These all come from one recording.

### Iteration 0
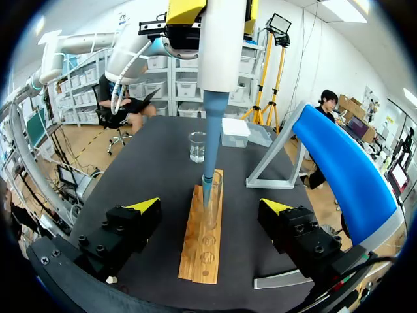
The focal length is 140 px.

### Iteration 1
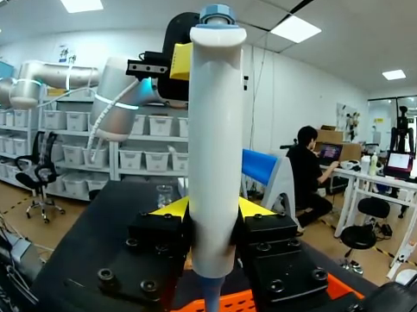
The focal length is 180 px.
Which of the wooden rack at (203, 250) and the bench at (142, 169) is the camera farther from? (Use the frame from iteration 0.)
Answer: The bench.
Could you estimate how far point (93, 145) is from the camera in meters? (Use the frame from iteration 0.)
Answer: Roughly 1.660 m.
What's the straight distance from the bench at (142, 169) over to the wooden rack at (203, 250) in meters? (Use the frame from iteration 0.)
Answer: Roughly 0.330 m.
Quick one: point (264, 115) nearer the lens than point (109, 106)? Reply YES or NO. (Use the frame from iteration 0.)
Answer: NO.
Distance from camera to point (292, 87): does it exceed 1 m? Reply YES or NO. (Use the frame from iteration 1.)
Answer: YES.
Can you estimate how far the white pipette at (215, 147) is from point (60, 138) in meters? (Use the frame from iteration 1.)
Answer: Roughly 2.988 m.
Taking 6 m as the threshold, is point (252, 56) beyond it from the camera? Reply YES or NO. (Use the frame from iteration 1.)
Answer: NO.
